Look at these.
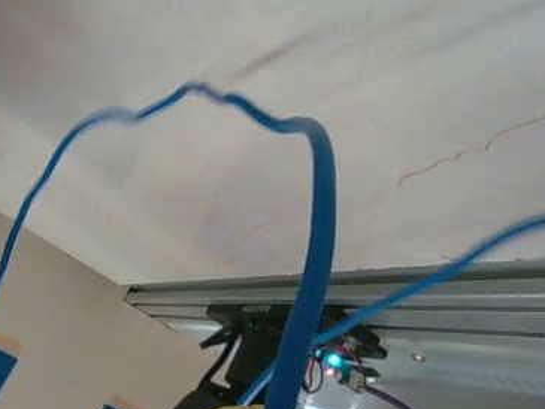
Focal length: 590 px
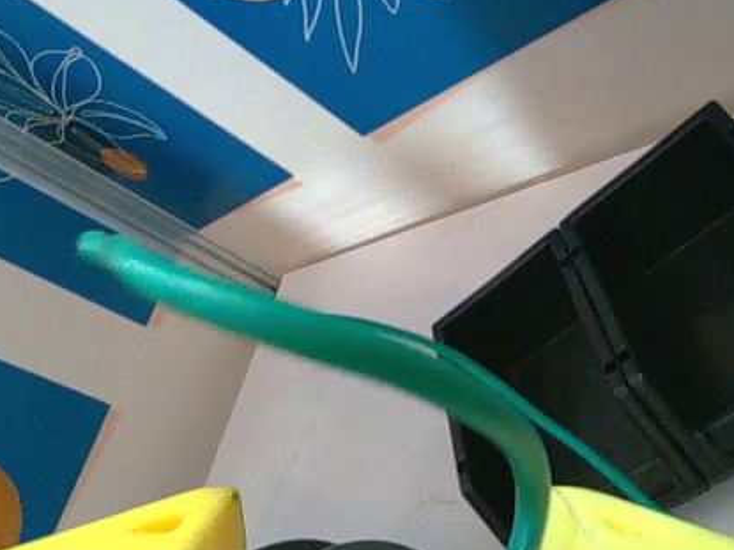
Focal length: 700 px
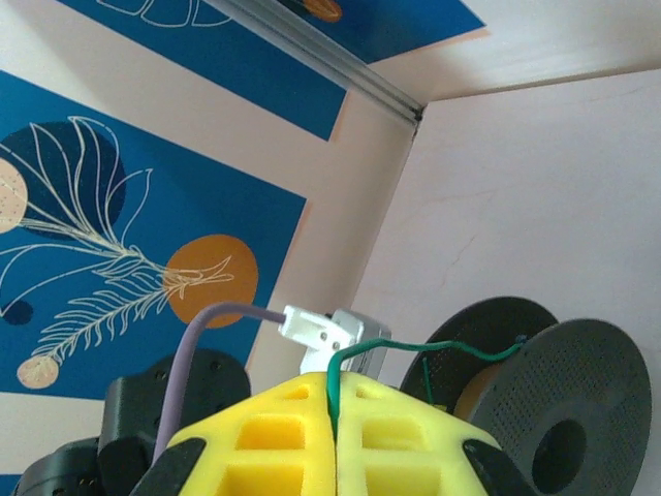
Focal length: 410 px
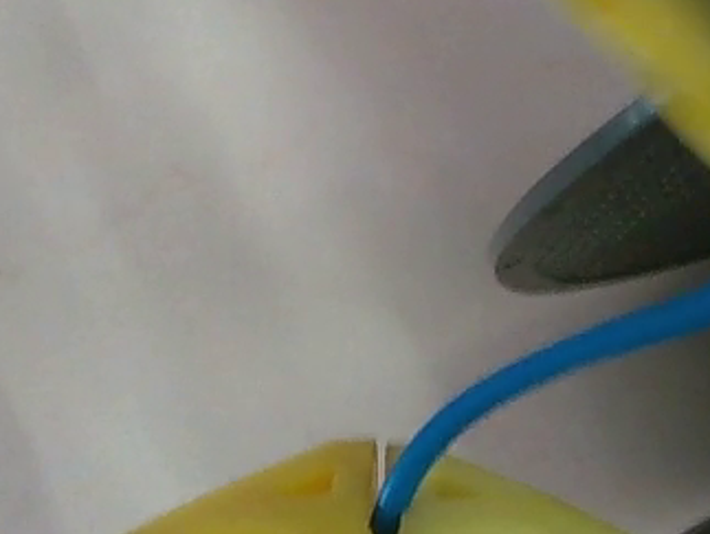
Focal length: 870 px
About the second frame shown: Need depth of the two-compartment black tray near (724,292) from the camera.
0.425 m.

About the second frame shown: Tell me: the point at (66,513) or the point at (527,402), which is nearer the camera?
The point at (527,402).

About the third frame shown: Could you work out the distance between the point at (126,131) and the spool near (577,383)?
0.603 m.

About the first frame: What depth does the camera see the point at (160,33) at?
0.229 m.

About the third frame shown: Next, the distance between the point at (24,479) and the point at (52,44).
0.516 m.

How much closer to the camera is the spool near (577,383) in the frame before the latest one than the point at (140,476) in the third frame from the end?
0.619 m.

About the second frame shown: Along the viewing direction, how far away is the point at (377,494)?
0.597 m.

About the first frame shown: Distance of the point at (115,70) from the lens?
0.267 m.

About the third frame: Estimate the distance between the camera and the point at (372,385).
0.082 m.

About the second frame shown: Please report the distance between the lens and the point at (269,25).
0.564 m.

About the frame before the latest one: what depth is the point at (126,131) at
0.574 m.

